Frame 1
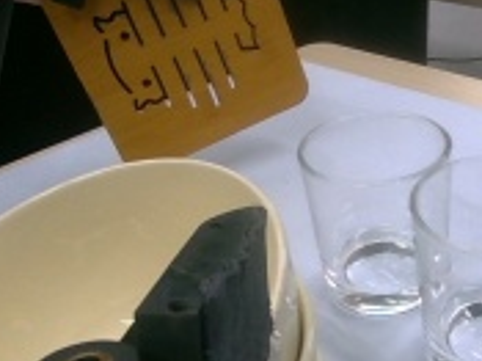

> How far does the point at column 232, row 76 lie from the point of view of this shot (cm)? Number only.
42.8
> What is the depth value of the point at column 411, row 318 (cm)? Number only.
29.1
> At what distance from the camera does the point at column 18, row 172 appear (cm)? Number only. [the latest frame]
52.3
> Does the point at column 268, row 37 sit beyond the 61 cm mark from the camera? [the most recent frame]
no
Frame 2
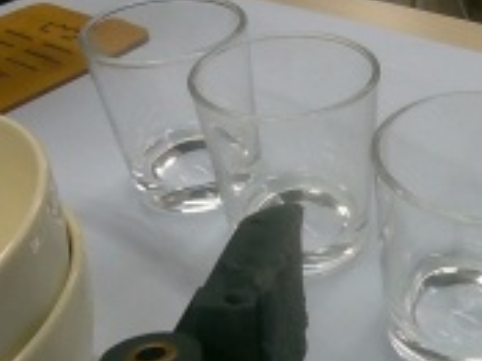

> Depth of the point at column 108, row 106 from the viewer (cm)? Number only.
28.5
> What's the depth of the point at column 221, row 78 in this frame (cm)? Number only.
25.8
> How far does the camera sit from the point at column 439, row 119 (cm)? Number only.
20.5
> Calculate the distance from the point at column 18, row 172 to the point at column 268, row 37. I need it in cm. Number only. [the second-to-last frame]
23.5
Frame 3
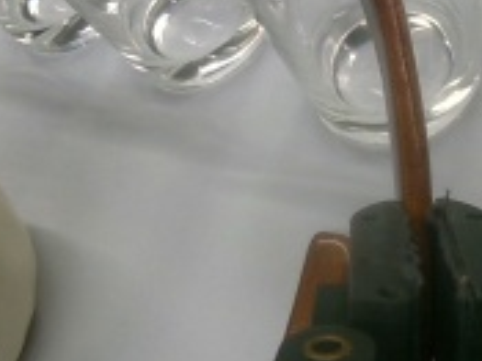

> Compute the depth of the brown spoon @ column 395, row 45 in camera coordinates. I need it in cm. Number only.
8.7
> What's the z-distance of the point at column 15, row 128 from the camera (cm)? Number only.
28.1
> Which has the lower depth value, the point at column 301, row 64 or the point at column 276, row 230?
point at column 301, row 64
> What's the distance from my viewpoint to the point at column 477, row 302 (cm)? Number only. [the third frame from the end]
21.2
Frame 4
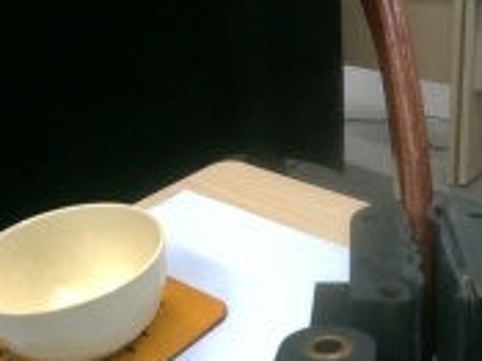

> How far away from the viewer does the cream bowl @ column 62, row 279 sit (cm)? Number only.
45.6
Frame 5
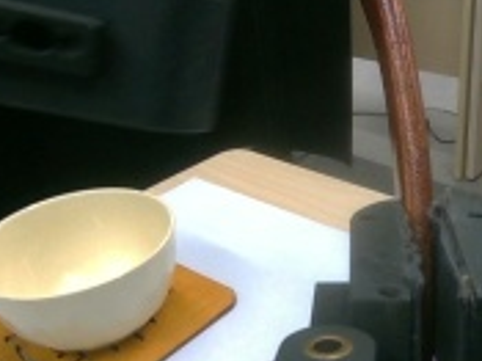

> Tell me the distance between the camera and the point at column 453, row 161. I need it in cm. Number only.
193.6
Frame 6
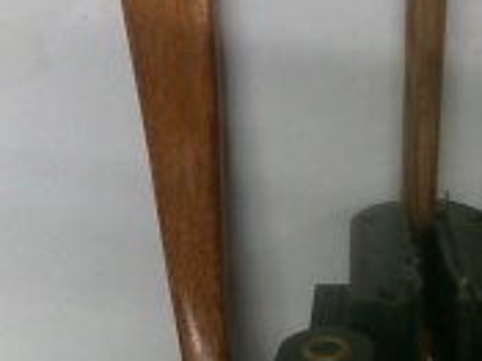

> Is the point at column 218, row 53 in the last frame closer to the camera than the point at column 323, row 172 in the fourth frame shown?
yes
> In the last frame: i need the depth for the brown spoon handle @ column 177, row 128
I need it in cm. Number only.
10.2
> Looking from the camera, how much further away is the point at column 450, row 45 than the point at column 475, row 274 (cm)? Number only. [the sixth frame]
2.4
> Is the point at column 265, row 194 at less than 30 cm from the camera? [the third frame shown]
yes
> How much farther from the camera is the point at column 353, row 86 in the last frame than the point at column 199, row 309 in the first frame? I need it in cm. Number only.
2.8
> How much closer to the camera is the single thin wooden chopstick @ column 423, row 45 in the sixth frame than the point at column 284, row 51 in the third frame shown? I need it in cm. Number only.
7.8
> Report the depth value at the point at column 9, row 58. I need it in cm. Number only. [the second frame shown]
47.5
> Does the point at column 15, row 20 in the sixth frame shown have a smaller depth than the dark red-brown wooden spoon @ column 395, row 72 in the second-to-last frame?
no
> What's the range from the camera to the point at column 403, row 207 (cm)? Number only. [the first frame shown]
25.7
